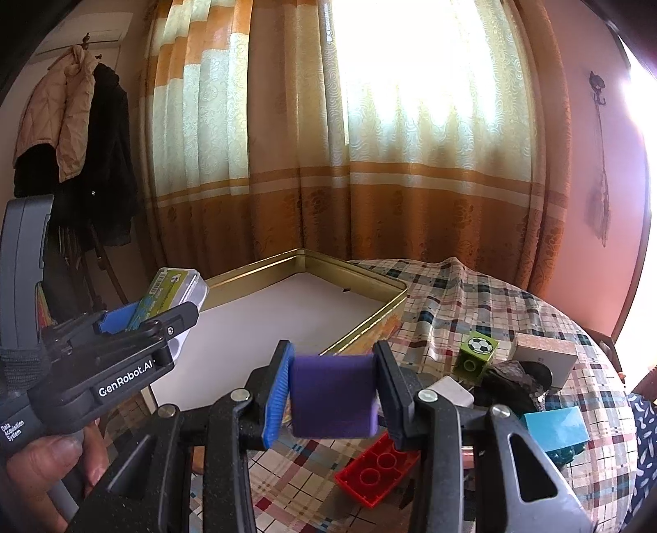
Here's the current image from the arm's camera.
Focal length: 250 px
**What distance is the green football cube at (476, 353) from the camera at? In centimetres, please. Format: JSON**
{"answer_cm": 19.7}

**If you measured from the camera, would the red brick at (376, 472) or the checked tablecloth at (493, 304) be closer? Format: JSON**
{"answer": "red brick"}

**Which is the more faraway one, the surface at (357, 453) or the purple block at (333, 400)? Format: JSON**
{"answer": "surface at (357, 453)"}

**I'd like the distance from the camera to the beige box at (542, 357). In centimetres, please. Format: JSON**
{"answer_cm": 17.0}

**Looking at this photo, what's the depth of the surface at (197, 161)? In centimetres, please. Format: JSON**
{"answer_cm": 89.9}

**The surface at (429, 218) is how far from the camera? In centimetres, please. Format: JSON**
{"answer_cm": 63.4}

